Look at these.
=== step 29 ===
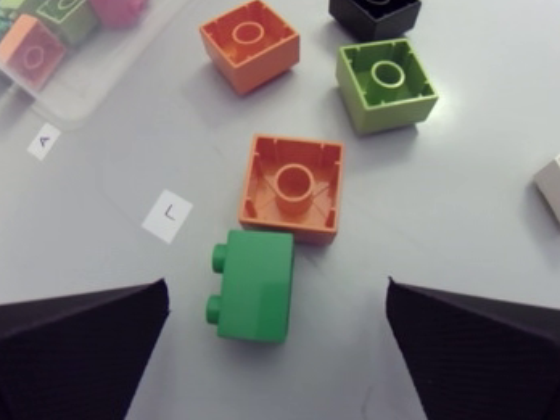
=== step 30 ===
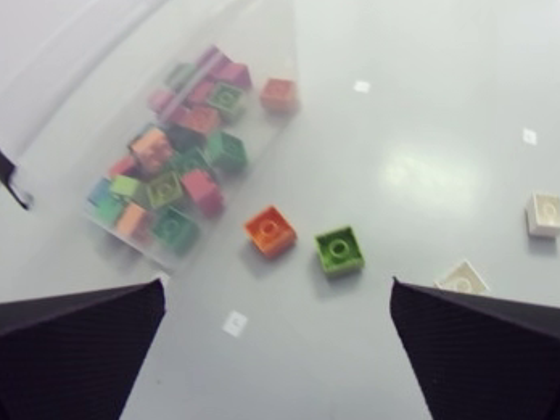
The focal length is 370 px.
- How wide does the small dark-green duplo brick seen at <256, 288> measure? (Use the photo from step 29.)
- 0.8 inches
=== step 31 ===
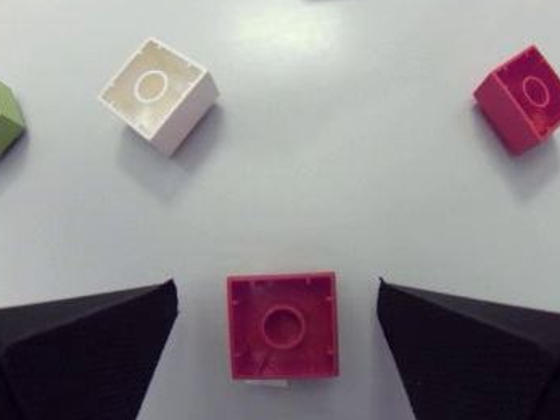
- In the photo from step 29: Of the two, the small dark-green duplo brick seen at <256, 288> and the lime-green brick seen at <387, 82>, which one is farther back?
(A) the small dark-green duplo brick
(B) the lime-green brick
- (B) the lime-green brick
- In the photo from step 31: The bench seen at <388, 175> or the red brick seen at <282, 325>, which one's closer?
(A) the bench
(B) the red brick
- (B) the red brick
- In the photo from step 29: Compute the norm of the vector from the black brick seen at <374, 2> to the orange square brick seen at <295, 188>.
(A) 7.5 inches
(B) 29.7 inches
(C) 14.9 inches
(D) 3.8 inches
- (D) 3.8 inches
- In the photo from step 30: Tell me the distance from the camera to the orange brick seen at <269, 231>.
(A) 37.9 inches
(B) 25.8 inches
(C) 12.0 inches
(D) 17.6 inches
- (C) 12.0 inches
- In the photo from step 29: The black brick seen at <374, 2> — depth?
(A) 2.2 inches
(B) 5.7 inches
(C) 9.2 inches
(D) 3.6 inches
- (B) 5.7 inches
